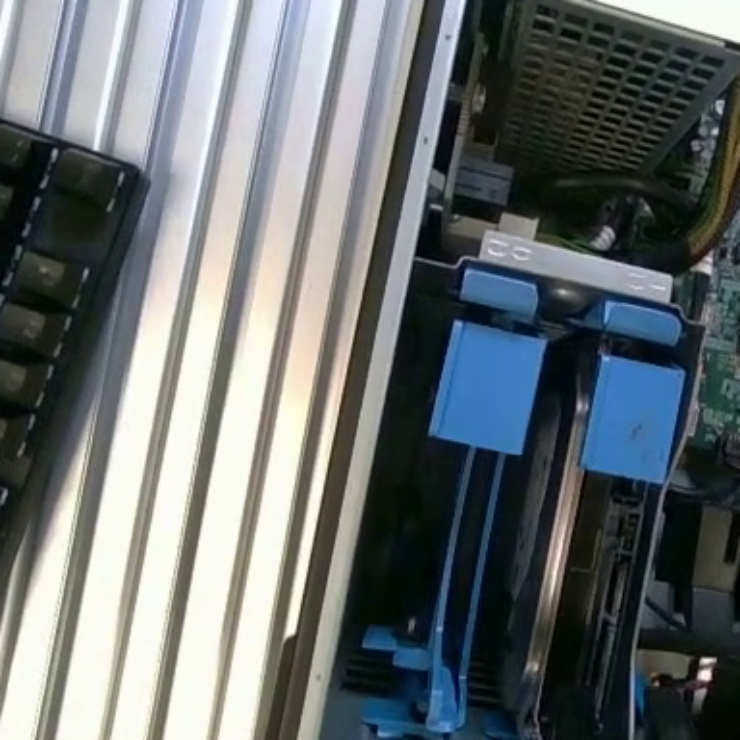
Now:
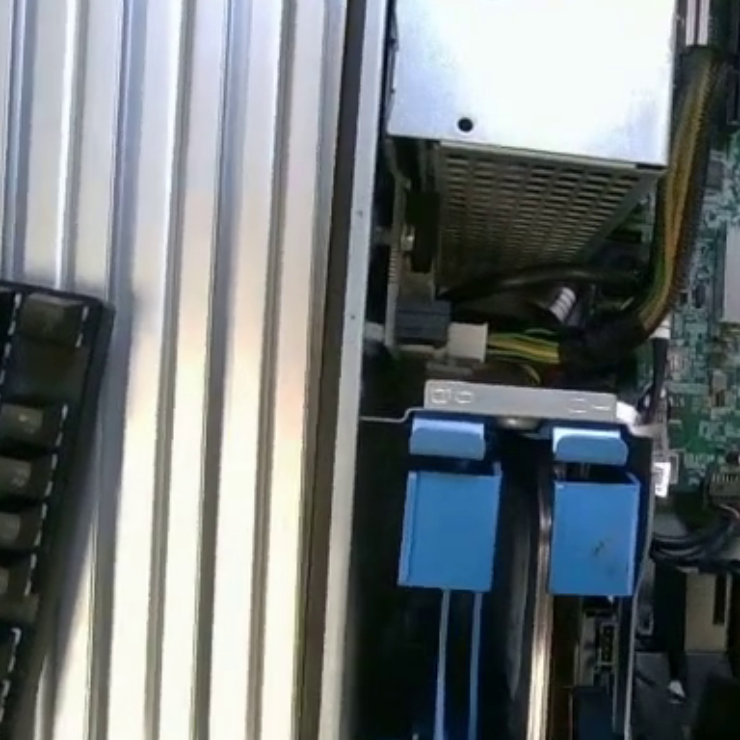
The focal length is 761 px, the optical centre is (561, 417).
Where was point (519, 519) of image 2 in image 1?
[548, 415]
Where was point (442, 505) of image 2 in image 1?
[484, 359]
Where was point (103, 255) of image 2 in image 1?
[145, 127]
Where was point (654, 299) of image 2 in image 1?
[704, 226]
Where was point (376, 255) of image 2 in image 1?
[448, 106]
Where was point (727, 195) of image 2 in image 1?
out of view
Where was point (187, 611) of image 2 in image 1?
[179, 502]
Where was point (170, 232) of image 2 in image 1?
[217, 116]
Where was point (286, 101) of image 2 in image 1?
[351, 4]
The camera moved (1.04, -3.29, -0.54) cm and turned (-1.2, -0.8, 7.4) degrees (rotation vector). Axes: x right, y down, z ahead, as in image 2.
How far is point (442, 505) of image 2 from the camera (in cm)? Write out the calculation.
Same point in image 1: (484, 359)
Lens distortion: small
Corrected for the turn = (484, 359) rotated by (1.2, 0.8, -7.4) degrees = (487, 353)
Parallax in y = 353 − 505 = -152 px
Pixels from centre = 353 − 417 = -64 px
Depth = (focal length × move down − pixels from centre × move ahead) ÷ parallax = (761 × (-3.29) − (-64) × (-0.54)) ÷ (-152) = (-2503.69 − 34.56) ÷ (-152) = -2538.25 ÷ (-152) = 16.7 cm
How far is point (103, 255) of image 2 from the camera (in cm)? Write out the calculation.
Same point in image 1: (145, 127)
Lens distortion: small
Corrected for the turn = (145, 127) rotated by (1.2, 0.8, -7.4) degrees = (121, 167)
Parallax in y = 167 − 255 = -88 px
Pixels from centre = 167 − 417 = -250 px
Depth = (focal length × move down − pixels from centre × move ahead) ÷ parallax = (761 × (-3.29) − (-250) × (-0.54)) ÷ (-88) = (-2503.69 − 135) ÷ (-88) = -2638.69 ÷ (-88) = 30.0 cm
